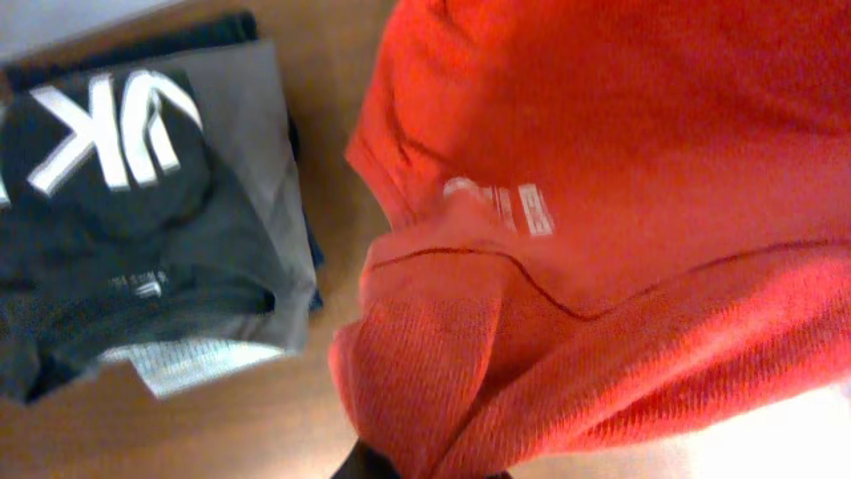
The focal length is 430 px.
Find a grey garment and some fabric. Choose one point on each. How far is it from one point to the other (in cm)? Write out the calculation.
Grey garment: at (232, 72), depth ≈ 35.2 cm
Fabric: at (140, 265), depth ≈ 32.6 cm
Gap in the image plane ≈ 16.7 cm
Depth gap = 35.2 - 32.6 = 2.6 cm
Distance = √(gap in the image plane² + depth gap²) = √(16.7² + 2.6²) = 16.9 cm
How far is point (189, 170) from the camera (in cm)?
31.7
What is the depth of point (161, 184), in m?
0.320
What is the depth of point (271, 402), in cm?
42.5
